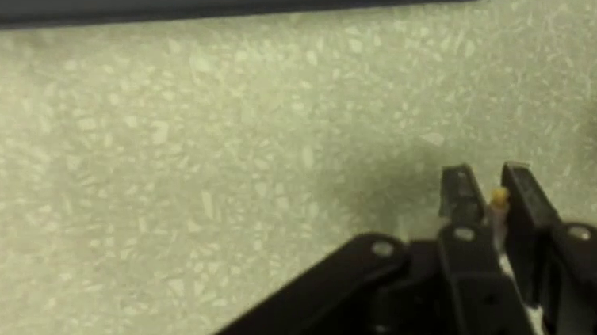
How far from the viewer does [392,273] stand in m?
0.115

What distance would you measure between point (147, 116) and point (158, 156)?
0.013 m

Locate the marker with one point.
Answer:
(498,208)

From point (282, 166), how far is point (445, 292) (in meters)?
0.084

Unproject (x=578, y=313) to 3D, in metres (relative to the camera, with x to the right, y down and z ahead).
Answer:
(0.053, 0.028, 0.106)

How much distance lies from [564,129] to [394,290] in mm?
98

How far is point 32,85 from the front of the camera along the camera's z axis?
0.528ft

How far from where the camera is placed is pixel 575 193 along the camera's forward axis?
193 mm

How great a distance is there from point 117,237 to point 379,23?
0.103 meters

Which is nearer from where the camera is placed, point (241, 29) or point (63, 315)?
point (241, 29)

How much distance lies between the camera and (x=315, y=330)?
0.099 meters

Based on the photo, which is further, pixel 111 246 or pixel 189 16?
pixel 111 246

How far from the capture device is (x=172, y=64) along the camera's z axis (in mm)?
160

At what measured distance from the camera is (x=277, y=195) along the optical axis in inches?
7.28

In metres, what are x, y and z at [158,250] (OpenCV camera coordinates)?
(-0.043, 0.026, 0.193)

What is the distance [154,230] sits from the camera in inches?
7.44

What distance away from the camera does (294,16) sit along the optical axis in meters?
0.155
